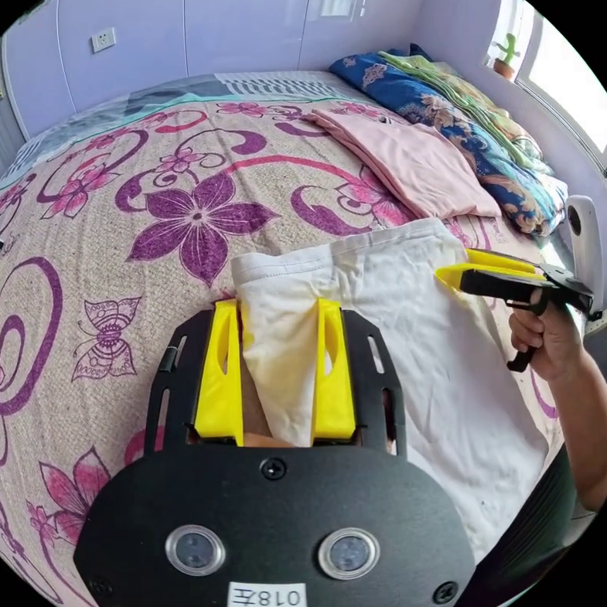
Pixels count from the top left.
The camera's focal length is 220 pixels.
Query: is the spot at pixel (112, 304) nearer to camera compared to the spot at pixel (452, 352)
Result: yes
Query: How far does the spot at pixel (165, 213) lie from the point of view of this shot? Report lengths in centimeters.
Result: 22.7 centimeters, roughly.
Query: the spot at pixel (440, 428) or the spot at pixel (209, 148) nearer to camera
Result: The spot at pixel (440, 428), by the look of it.
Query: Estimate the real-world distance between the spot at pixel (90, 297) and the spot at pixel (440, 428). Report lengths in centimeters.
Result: Looks like 40.5 centimeters.
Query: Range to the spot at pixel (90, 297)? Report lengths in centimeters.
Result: I'd say 16.6 centimeters.
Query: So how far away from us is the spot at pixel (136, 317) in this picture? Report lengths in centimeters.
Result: Its depth is about 17.3 centimeters.
